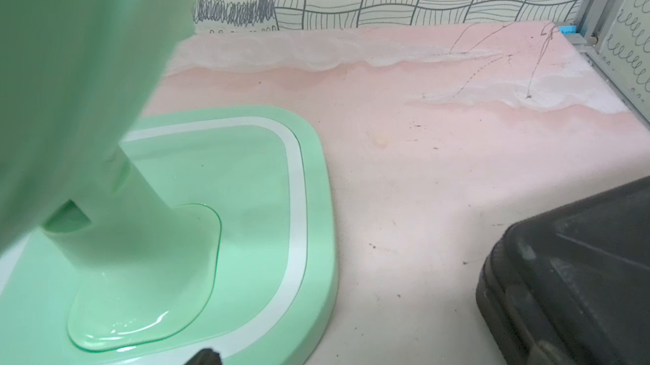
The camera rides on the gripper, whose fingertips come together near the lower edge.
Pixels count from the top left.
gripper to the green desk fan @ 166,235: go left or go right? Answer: Hmm, left.
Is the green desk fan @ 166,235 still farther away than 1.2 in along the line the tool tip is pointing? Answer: yes
